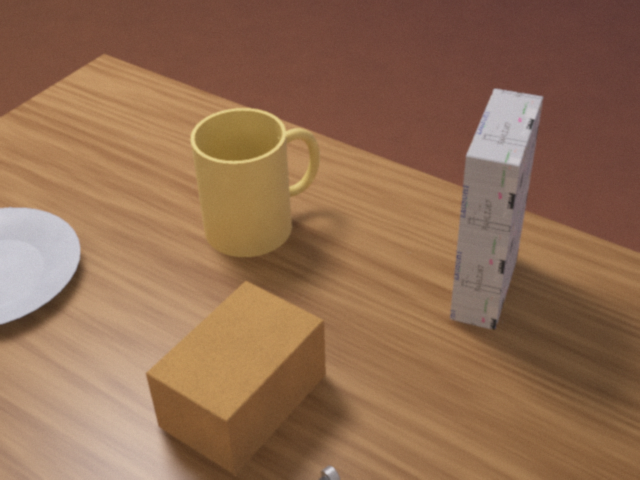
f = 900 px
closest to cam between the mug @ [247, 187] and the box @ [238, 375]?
the box

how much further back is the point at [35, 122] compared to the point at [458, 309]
0.250 meters

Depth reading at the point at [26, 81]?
2.434 meters

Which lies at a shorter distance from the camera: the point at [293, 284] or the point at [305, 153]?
the point at [293, 284]

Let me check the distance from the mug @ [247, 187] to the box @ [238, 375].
0.194 meters

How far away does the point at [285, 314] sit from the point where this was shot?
0.674 meters

